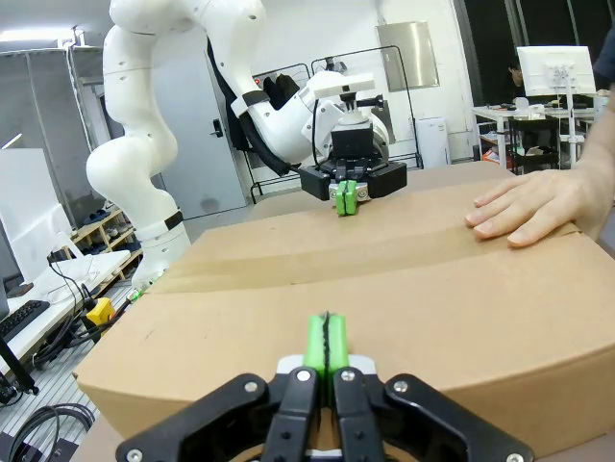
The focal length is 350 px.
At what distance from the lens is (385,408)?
0.307 feet

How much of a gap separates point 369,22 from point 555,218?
3812 mm

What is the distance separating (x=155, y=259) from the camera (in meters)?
0.71

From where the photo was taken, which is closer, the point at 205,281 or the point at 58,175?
the point at 205,281

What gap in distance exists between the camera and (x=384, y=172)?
0.36m

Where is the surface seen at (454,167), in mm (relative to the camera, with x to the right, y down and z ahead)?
(350, -171, 757)

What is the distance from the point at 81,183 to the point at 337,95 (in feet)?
11.03

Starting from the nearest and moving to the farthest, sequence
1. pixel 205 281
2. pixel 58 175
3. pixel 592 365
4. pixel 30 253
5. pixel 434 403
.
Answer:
pixel 434 403
pixel 592 365
pixel 205 281
pixel 30 253
pixel 58 175

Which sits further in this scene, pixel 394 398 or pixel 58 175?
pixel 58 175

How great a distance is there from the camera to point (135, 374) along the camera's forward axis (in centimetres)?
15.9

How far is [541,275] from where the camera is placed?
0.17 m

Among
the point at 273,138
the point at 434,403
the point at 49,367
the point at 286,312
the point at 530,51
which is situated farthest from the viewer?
the point at 530,51

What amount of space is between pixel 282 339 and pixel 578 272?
17.6 cm

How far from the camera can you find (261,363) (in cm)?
15.3

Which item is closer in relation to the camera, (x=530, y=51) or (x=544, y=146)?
(x=530, y=51)

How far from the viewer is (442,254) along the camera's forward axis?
0.22 meters

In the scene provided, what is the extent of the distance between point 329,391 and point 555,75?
2.96m

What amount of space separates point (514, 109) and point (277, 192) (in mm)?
2844

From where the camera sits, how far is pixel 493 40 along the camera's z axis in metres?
3.02

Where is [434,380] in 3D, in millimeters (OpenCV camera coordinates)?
(53, 58, 127)

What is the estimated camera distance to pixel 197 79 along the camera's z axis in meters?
3.38

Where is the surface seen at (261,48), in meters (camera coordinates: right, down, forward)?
(-0.505, -2.117, 3.379)

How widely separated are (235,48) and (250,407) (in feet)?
1.79
